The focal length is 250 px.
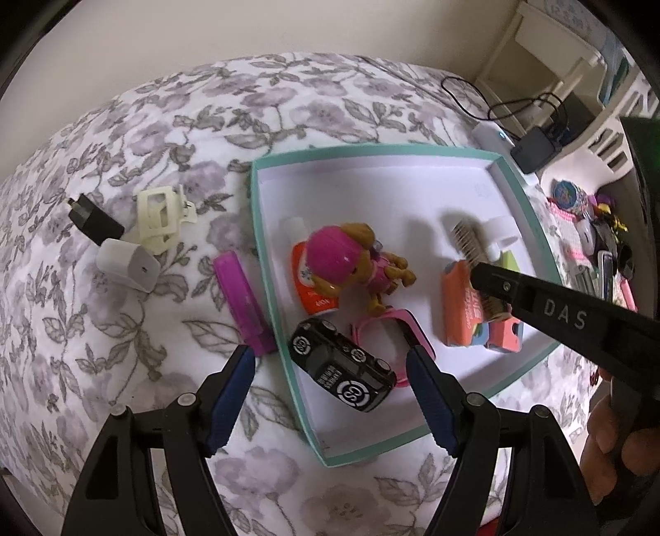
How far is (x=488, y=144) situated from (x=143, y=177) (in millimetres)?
431

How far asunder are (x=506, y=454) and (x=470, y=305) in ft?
0.559

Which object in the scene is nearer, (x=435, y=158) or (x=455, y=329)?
(x=455, y=329)

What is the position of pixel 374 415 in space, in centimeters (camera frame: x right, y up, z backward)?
(3.3, -9.8, -16.7)

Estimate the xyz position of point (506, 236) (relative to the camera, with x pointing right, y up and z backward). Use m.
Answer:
(0.151, 0.041, -0.175)

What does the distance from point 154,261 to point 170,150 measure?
0.137 m

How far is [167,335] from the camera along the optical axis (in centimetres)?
16.6

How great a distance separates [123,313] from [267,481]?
18.0 centimetres

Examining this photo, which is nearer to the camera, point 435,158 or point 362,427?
point 362,427

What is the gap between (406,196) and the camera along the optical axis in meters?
0.223

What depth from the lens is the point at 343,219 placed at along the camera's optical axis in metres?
0.207

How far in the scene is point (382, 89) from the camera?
0.279 metres

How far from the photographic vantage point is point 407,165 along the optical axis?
0.233 meters

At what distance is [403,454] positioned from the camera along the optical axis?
161mm

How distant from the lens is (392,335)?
18.5 centimetres

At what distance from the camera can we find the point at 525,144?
0.696ft

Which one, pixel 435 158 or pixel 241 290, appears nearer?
pixel 241 290

